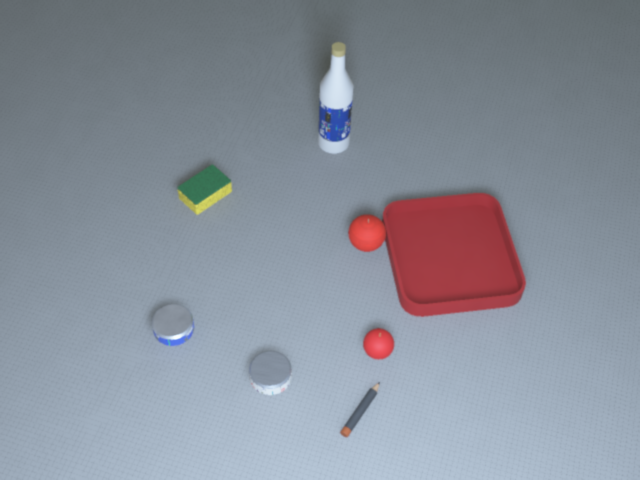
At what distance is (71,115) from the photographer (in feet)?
7.498

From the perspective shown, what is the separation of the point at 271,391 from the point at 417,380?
0.295 m

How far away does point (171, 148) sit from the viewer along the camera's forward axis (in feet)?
7.310

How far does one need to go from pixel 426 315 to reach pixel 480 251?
216 mm

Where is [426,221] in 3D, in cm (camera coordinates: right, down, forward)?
(24.2, -4.2, 211.0)

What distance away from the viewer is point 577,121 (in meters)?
2.316

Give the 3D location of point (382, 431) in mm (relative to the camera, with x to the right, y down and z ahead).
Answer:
(121, 372, 1799)

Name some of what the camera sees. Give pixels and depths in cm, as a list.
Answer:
- tray (452,255): 205.4 cm
- can (173,324): 189.2 cm

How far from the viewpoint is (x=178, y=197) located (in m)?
2.138

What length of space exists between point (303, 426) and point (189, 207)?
0.599 metres

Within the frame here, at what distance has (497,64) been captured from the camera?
2.435 metres

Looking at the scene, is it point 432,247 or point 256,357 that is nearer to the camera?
point 256,357

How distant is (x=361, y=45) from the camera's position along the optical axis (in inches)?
97.08

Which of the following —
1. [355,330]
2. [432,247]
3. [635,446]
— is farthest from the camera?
[432,247]

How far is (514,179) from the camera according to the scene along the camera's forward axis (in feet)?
7.205

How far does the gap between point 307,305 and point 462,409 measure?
39.0 cm

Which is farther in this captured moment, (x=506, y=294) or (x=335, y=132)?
(x=335, y=132)

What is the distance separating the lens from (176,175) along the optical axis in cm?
217.7
